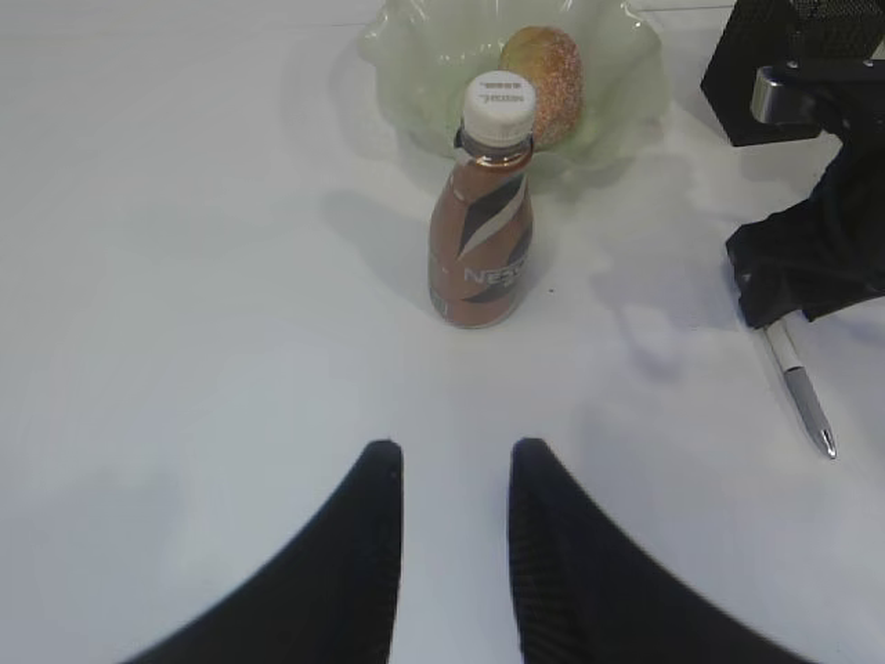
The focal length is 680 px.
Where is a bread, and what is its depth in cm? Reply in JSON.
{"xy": [539, 54], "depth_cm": 47.4}
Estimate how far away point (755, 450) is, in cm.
39.0
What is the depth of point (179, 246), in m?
0.452
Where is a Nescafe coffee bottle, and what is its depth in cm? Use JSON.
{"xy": [480, 222], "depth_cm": 34.4}
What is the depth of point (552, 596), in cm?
8.4
